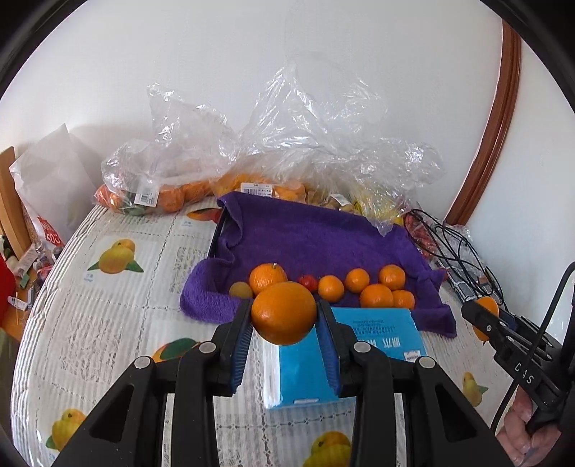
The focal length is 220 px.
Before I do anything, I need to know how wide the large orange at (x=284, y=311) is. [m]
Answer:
approx. 0.033 m
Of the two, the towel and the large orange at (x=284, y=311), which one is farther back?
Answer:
the towel
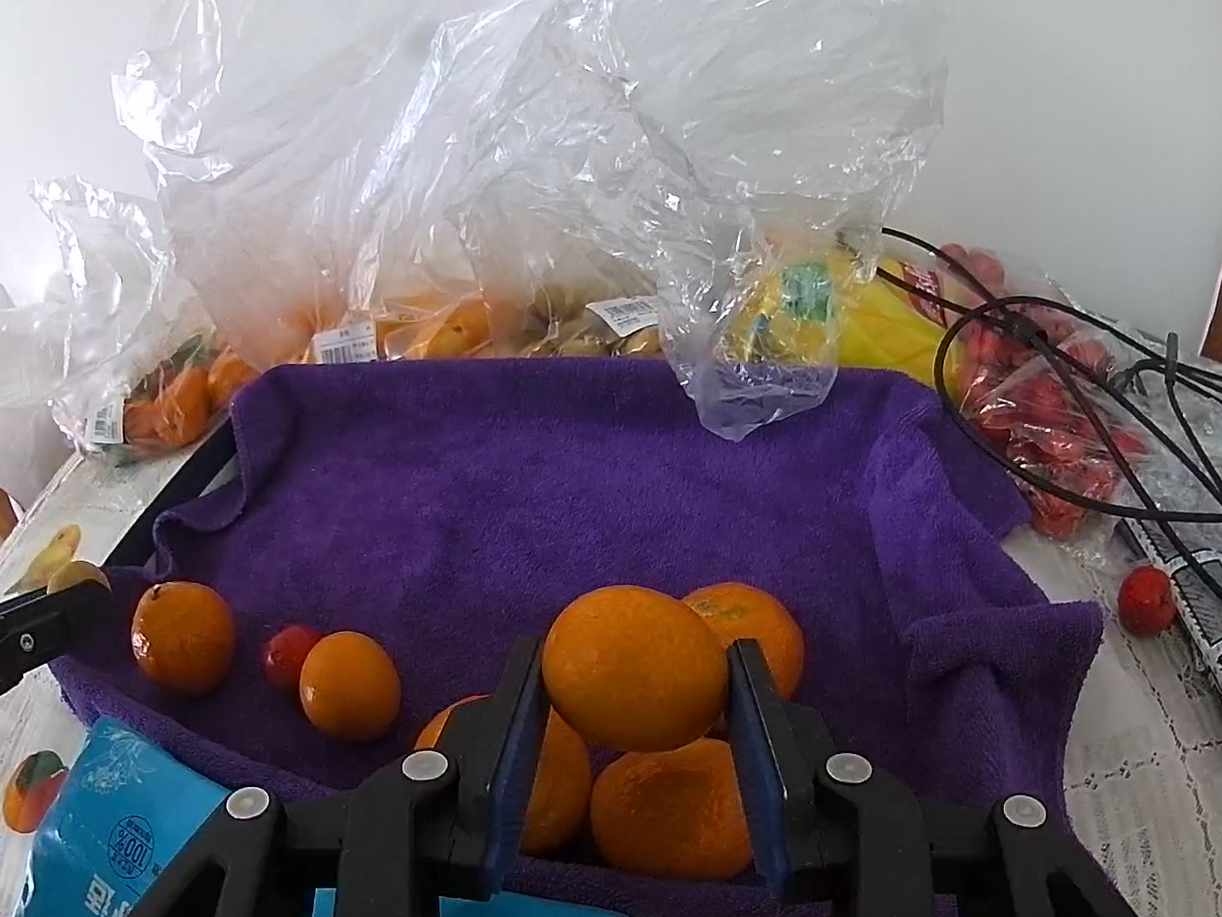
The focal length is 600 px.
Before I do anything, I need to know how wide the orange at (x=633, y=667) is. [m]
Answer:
approx. 0.033 m
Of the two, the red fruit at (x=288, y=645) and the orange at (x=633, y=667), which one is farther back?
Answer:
the red fruit
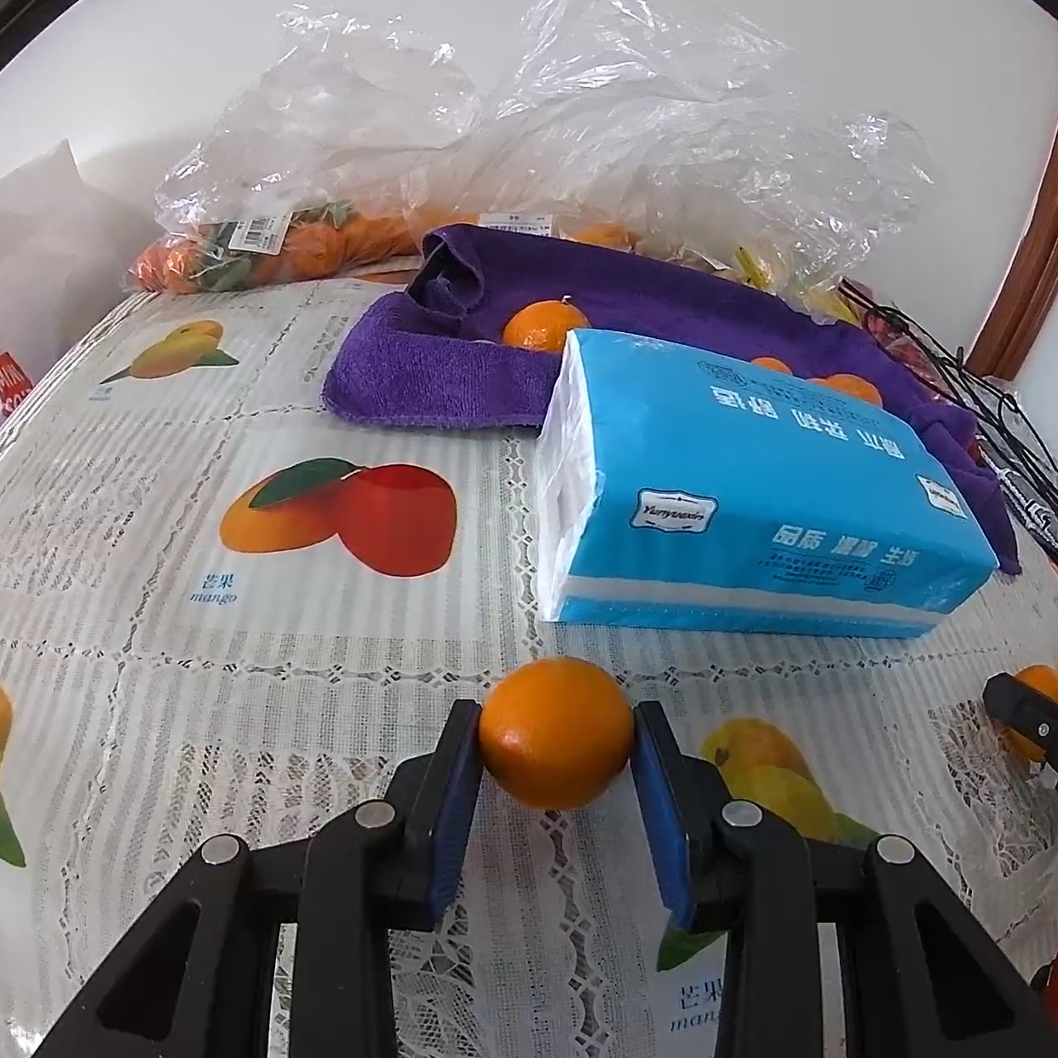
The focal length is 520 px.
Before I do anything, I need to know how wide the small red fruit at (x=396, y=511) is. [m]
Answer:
approx. 0.040 m
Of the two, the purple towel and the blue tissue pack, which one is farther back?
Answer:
the purple towel
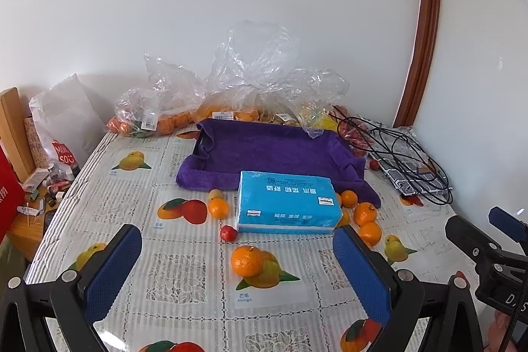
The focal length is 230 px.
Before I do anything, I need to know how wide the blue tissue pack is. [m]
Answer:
approx. 0.092 m
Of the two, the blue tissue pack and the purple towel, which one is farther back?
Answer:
the purple towel
